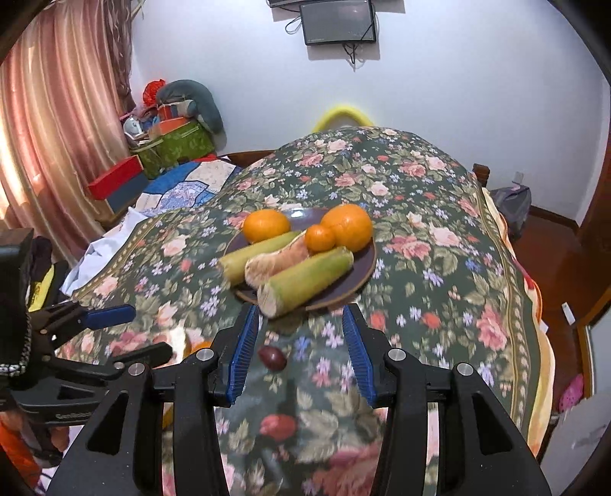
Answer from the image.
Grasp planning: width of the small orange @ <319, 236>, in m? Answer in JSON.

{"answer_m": 0.033}

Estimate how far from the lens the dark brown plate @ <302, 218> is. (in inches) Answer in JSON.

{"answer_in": 14.2}

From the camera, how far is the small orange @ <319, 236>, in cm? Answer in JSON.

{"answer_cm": 25.0}

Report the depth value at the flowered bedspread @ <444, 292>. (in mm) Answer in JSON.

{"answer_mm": 239}

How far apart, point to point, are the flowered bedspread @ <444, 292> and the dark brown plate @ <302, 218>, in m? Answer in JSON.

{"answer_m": 0.229}

